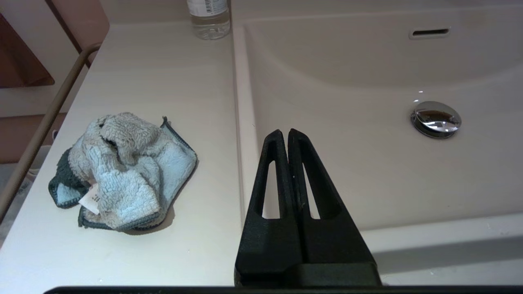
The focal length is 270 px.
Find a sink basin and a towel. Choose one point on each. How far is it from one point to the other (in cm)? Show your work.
Sink basin: at (338, 72), depth ≈ 44.6 cm
Towel: at (129, 155), depth ≈ 26.2 cm
Difference across the image ≈ 29.3 cm
Depth difference = 44.6 - 26.2 = 18.4 cm
Distance = sqrt(difference across the image^2 + depth difference^2) = sqrt(29.3^2 + 18.4^2) = 34.6 cm
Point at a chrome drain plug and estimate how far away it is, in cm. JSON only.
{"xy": [434, 119], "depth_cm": 38.4}
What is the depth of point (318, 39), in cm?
41.6
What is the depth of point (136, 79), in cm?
39.7
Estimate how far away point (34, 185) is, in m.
0.28
